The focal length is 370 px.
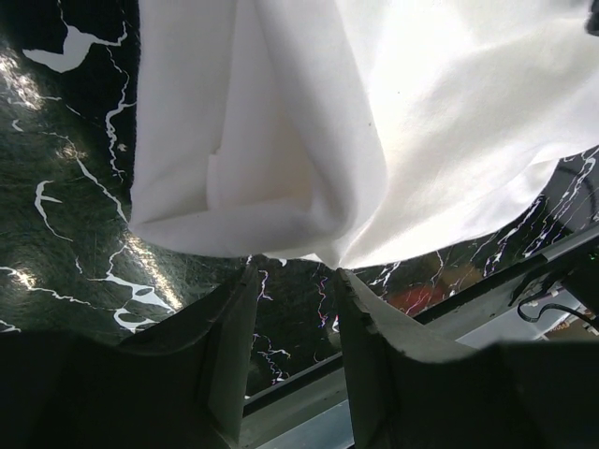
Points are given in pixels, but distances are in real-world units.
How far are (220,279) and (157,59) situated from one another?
0.114 m

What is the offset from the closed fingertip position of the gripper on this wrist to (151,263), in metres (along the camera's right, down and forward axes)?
(-0.063, -0.004, 0.009)

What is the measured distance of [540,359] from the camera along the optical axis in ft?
0.108

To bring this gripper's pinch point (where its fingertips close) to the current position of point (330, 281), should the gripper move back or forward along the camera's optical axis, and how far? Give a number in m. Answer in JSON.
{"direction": "forward", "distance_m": 0.091}

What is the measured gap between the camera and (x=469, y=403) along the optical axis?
1.59 inches

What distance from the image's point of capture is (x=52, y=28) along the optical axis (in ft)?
0.292

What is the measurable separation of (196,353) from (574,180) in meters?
0.356

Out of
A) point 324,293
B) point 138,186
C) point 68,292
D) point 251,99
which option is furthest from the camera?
point 324,293

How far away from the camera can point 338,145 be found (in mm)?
79

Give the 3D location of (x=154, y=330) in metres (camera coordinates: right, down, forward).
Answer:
(-0.032, 0.023, 0.080)

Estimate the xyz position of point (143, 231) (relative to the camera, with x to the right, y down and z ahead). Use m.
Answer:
(-0.057, 0.001, 0.133)

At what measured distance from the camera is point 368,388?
0.260 ft

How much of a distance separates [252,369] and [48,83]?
0.242 meters

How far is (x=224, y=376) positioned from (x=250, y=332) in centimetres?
4.0

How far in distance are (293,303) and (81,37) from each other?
18.5cm

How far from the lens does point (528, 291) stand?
1.557 feet

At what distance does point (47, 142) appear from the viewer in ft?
0.349

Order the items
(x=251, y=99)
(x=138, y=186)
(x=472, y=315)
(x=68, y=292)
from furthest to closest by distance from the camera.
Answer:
(x=472, y=315) > (x=68, y=292) > (x=138, y=186) > (x=251, y=99)

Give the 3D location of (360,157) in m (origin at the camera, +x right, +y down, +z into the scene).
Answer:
(0.014, -0.016, 0.084)

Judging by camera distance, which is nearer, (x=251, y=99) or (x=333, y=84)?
(x=333, y=84)

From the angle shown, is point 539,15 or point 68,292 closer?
point 539,15

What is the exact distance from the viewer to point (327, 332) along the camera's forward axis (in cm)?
30.0

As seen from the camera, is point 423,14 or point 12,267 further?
point 12,267

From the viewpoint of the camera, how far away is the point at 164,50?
0.100m

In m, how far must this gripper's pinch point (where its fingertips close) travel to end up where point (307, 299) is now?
0.101

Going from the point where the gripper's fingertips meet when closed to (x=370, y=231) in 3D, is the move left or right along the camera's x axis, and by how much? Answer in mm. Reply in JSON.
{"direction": "right", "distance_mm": 30}

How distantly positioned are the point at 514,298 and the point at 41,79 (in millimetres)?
541
